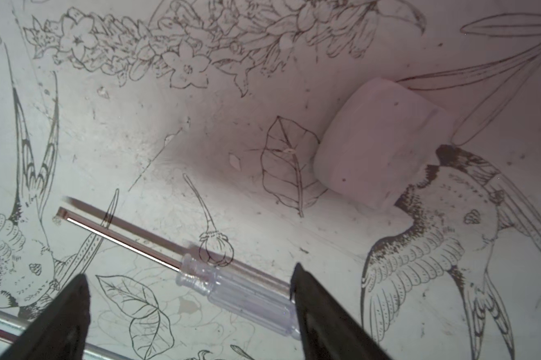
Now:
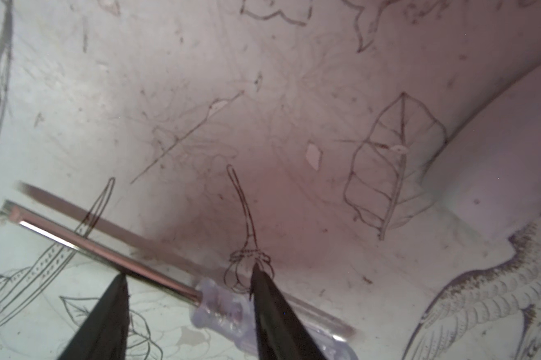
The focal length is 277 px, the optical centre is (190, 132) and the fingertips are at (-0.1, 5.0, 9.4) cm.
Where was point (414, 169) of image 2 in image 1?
[305, 163]
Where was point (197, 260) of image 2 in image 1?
[178, 242]
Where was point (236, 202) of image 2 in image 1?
[194, 197]
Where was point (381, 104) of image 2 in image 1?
[266, 125]
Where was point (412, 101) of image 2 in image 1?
[285, 120]
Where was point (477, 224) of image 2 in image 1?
[359, 197]
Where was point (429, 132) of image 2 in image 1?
[305, 138]
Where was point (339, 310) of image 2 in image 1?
[291, 278]
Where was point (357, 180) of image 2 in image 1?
[268, 175]
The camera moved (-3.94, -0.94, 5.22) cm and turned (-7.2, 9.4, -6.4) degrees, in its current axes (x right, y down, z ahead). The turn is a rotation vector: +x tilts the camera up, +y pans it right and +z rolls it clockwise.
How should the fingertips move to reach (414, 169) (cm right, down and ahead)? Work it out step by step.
Match in image 1: (305, 163)
Lens distortion: small
Corrected for the turn = (305, 163) rotated by (7.2, -9.4, 6.4) degrees = (252, 137)
Shift in x = 252 - 414 = -162 px
Pixels from centre = 252 - 190 = 62 px
Depth = (focal length * move right - pixels from centre * move ahead) / shift = (277 * (-3.94) - 62 * 5.22) / (-162) = (-1091.38 - 323.64) / (-162) = -1415.02 / (-162) = 8.7 cm
Right of the camera = (x - centre x) * depth / focal length = (414 - 190) * 8.7 / 277 = 7.0 cm
Down from the camera = (y - centre y) * depth / focal length = (169 - 132) * 8.7 / 277 = 1.2 cm
From the fingertips = (right, down, depth) - fingertips = (7.0, 1.2, 8.7) - (-0.1, 5.0, 9.4) = (7.1, -3.8, -0.7) cm
Would the fingertips close on that exact spot? no
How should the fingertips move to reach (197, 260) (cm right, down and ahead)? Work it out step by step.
Match in image 1: (178, 242)
Lens distortion: small
Corrected for the turn = (178, 242) rotated by (7.2, -9.4, 6.4) degrees = (123, 201)
Shift in x = 123 - 197 = -74 px
Pixels from centre = 123 - 190 = -67 px
Depth = (focal length * move right - pixels from centre * move ahead) / shift = (277 * (-3.94) - (-67) * 5.22) / (-74) = (-1091.38 - (-349.74)) / (-74) = -741.64 / (-74) = 10.0 cm
Right of the camera ≈ 0.2 cm
Down from the camera ≈ 4.3 cm
From the fingertips = (right, down, depth) - fingertips = (0.2, 4.3, 10.0) - (-0.1, 5.0, 9.4) = (0.3, -0.7, 0.6) cm
Would the fingertips close on that exact spot? maybe
